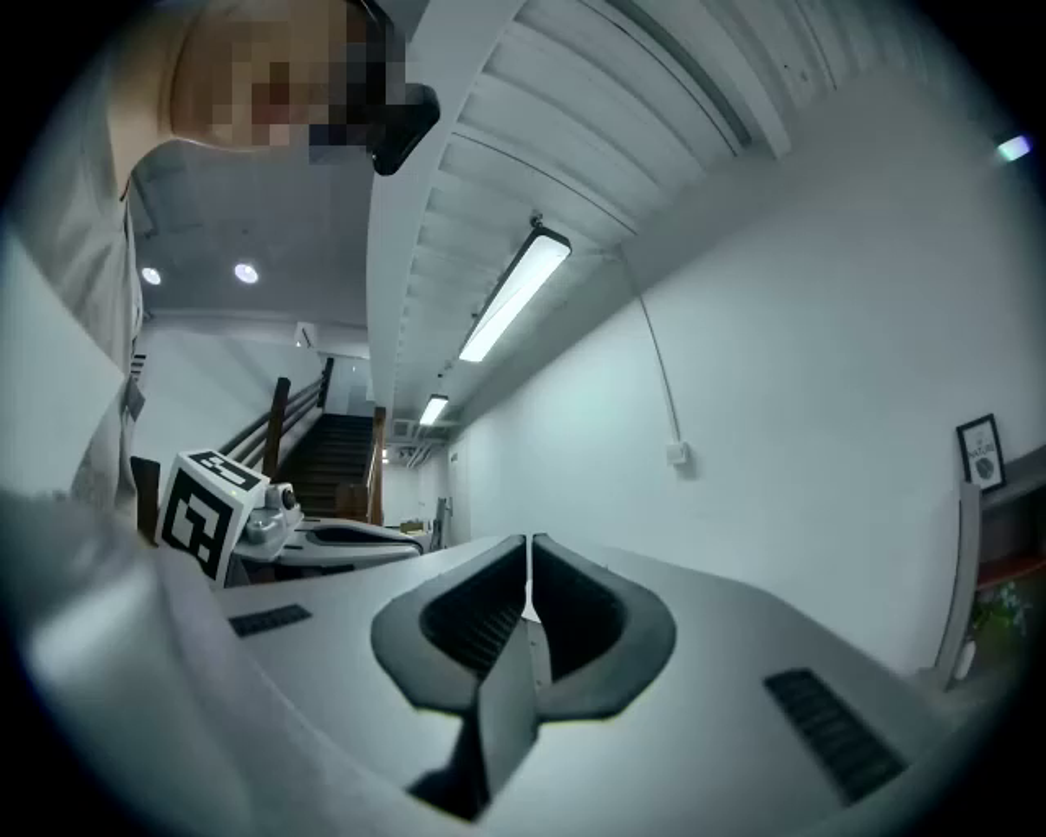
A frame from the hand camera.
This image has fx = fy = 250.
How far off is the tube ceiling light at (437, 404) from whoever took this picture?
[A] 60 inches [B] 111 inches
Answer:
[B] 111 inches
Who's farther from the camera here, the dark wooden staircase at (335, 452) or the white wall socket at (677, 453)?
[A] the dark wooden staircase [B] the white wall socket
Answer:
[A] the dark wooden staircase
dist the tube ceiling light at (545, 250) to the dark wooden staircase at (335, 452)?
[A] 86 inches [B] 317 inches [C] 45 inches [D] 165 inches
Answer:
[D] 165 inches
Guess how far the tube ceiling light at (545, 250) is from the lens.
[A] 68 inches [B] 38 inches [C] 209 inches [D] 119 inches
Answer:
[B] 38 inches
